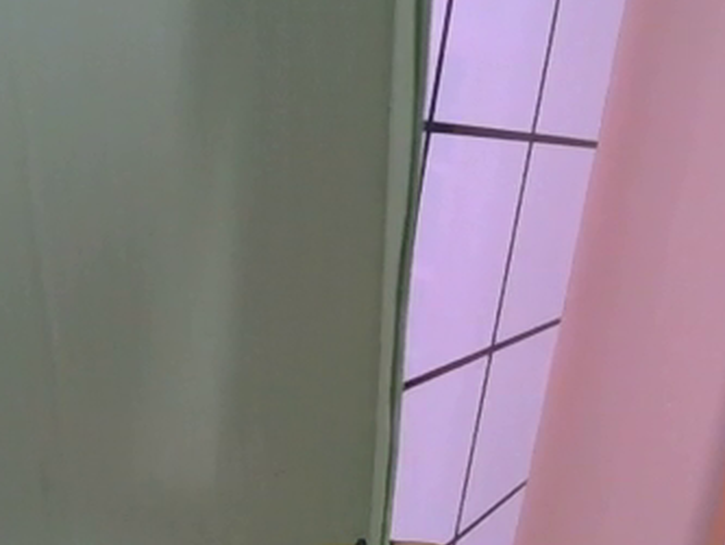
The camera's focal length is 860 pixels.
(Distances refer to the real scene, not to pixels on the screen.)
Between pixel (573, 373) and pixel (564, 140), how far is it? No need to be exact.
Going straight from pixel (564, 140) to pixel (573, 373) covers 6 inches.
So how far away from us is pixel (599, 406) in this picture? No need to be exact.
The distance between the camera and pixel (599, 406) comes out to 21 inches.
what depth is pixel (414, 430) at
No need to be exact.
From the lens, pixel (414, 430) is about 14 inches away.
